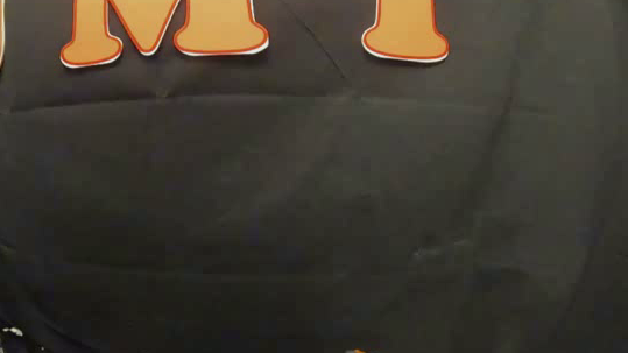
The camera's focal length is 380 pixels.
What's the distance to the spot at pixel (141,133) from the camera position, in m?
approx. 0.607 metres
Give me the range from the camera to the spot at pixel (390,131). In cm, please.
approx. 65.4 centimetres
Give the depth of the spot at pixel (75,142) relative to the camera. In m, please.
approx. 0.603 metres
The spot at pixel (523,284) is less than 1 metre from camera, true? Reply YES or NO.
YES
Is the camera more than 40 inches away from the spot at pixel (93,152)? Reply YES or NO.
NO
